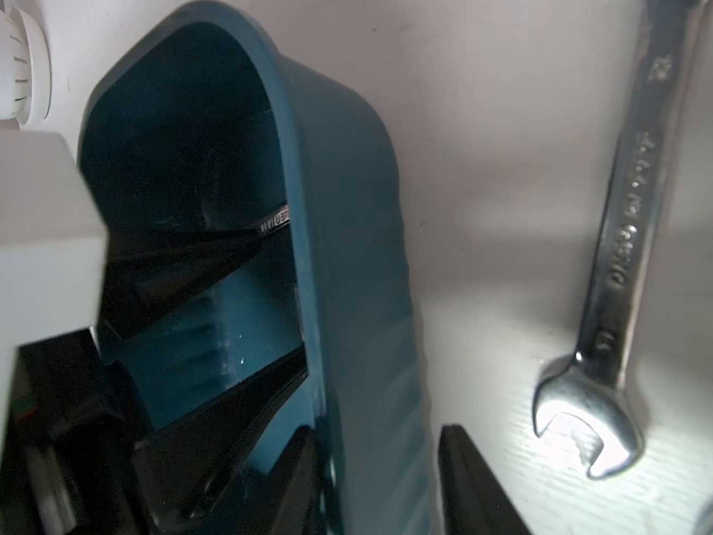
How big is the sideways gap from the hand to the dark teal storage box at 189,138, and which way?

Roughly 9.5 cm to the left for the dark teal storage box at 189,138.

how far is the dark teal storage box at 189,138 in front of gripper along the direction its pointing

Around 12.3 cm to go.

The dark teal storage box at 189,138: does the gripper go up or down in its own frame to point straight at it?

In the end effector's frame, the vertical direction toward the dark teal storage box at 189,138 is up.

